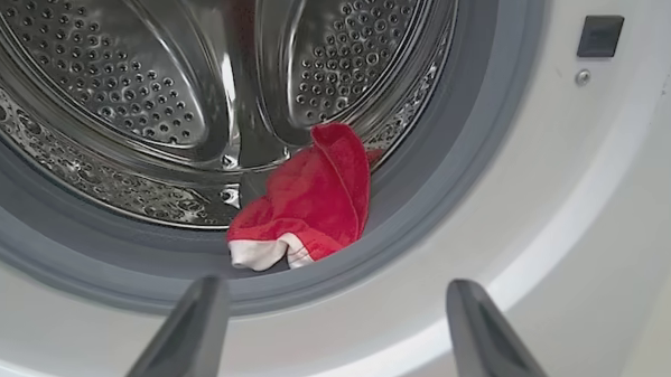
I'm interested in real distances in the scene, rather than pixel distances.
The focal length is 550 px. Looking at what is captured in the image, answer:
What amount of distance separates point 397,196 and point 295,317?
0.10 m

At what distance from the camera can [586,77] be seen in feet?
0.99

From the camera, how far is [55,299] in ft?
1.02

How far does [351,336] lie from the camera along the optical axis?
0.36 m

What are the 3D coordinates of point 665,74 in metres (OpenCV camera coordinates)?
(0.175, -0.060, 0.290)

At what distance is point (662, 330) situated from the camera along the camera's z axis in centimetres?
84.0

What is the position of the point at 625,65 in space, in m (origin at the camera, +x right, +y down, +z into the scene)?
(0.153, -0.065, 0.291)

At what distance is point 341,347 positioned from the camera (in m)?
0.37

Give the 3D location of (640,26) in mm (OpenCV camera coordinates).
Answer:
(155, -83, 282)

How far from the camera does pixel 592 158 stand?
0.32m

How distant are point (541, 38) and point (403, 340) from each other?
207mm

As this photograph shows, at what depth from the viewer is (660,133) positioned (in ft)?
1.01

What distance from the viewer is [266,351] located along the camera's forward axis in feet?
1.17

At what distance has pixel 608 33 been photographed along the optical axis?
0.29 meters

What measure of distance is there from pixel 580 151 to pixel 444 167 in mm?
79
